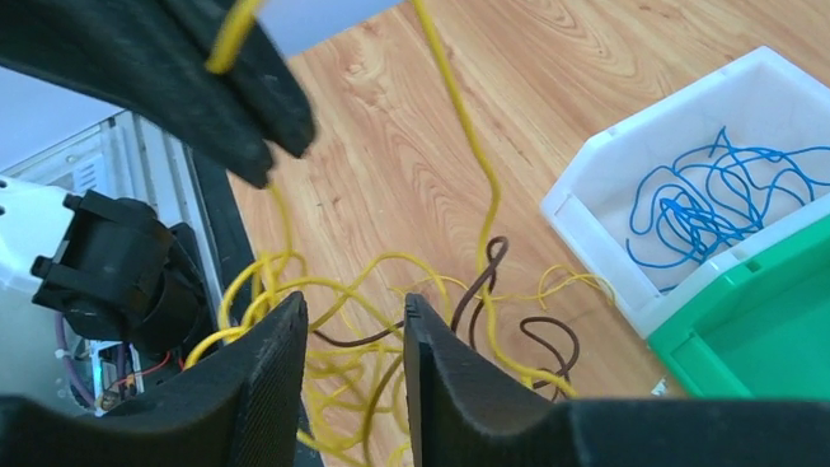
Q: When the green plastic bin located at (801, 328) is moved to the white plastic bin located at (778, 111), is the motion up or down in the image?
A: up
Q: Would the fingertips overshoot the white plastic bin located at (778, 111) if the gripper advanced 60cm?
A: yes
Q: to line up with the green plastic bin located at (801, 328), should the gripper go left or right?
A: right
Q: Based on this photo, does the end effector appear right of the white plastic bin located at (778, 111)?
A: no
Q: do the fingertips overshoot the green plastic bin located at (801, 328) when the gripper goes 5cm forward?
A: no
